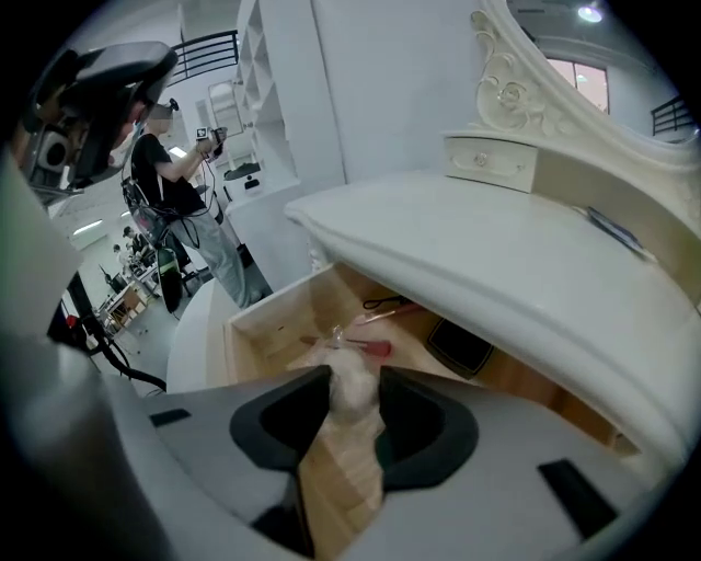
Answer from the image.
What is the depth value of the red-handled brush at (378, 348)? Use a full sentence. The camera is separated from the red-handled brush at (378, 348) by 0.193 metres.
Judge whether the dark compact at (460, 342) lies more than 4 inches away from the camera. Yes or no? Yes.
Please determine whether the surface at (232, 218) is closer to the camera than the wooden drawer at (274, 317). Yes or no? No.
